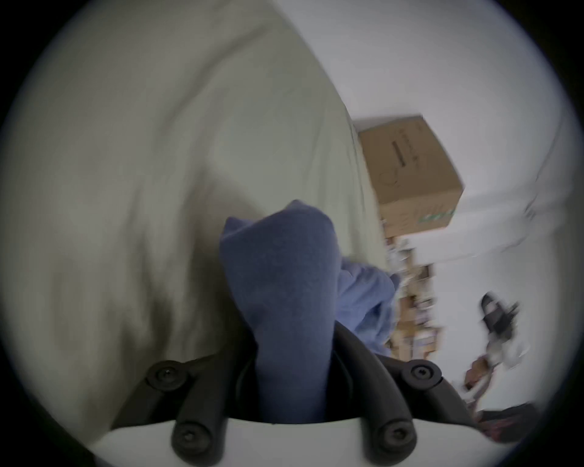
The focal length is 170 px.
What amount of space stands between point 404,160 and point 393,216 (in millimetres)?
334

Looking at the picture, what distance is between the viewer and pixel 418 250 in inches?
97.02

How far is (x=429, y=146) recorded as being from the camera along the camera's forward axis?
714 millimetres

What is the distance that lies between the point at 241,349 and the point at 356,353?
48mm

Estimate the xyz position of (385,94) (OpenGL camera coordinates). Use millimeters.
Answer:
(542, 814, -687)

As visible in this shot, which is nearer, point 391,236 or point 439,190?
point 439,190

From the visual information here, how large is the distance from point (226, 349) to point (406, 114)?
4.385 ft

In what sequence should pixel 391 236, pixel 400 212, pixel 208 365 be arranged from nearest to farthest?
1. pixel 208 365
2. pixel 400 212
3. pixel 391 236

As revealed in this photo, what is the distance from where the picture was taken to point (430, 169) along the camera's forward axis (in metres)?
0.682

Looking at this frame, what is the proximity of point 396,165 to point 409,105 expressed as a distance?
1.473 ft

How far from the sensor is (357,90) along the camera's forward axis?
707mm

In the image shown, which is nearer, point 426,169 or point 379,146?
point 426,169

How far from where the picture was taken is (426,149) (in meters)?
0.721

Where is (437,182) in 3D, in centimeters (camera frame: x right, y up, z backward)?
(73.2, 26.2, -64.3)

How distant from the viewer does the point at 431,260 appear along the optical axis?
2318 millimetres

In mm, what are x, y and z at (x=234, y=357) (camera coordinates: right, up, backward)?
(-23, -50, -56)

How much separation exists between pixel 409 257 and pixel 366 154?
142.7cm

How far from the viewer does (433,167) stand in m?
0.675

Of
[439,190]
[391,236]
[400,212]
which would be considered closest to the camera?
[439,190]

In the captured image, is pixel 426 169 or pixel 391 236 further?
pixel 391 236

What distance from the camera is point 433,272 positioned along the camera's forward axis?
7.504 feet

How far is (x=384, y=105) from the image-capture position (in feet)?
2.495

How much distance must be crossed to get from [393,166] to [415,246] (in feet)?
7.737
